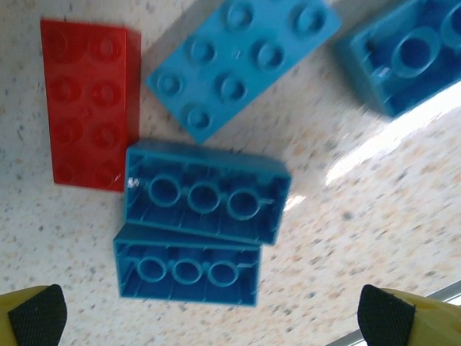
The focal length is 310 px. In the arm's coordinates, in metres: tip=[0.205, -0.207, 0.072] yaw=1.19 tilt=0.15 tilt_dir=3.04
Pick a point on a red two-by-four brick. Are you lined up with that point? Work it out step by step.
Red two-by-four brick: pixel (89, 103)
Going straight down, the gripper lands at: (215, 242)
Error right in the picture ≈ -0.048 m
Error up in the picture ≈ 0.056 m
Picture right, in the arm's axes = (cos(yaw), sin(yaw)) = (cos(1.19), sin(1.19)) = (0.372, 0.928)
Picture up, in the arm's axes = (-sin(yaw), cos(yaw)) = (-0.928, 0.372)
Move = error right × picture right + error up × picture up = -0.048 × (0.372, 0.928) + 0.056 × (-0.928, 0.372) = (-0.070, -0.024) m
Goal = tip + move = (0.205, -0.207) + (-0.070, -0.024) = (0.135, -0.231) m
Length of the move = √((-0.070)² + (-0.024)²) = 0.074 m
Lined up (within 0.02 m)? 0.074 ≥ 0.02, so no
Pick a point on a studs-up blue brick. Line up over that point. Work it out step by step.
Studs-up blue brick: pixel (243, 55)
Going straight down, the gripper lands at: (215, 242)
Error right in the picture ≈ 0.009 m
Error up in the picture ≈ 0.071 m
Picture right, in the arm's axes = (cos(yaw), sin(yaw)) = (cos(1.19), sin(1.19)) = (0.372, 0.928)
Picture up, in the arm's axes = (-sin(yaw), cos(yaw)) = (-0.928, 0.372)
Move = error right × picture right + error up × picture up = 0.009 × (0.372, 0.928) + 0.071 × (-0.928, 0.372) = (-0.063, 0.035) m
Goal = tip + move = (0.205, -0.207) + (-0.063, 0.035) = (0.142, -0.172) m
Length of the move = √((-0.063)² + 0.035²) = 0.072 m
Lined up before the move (within 0.02 m)? 0.072 ≥ 0.02, so no
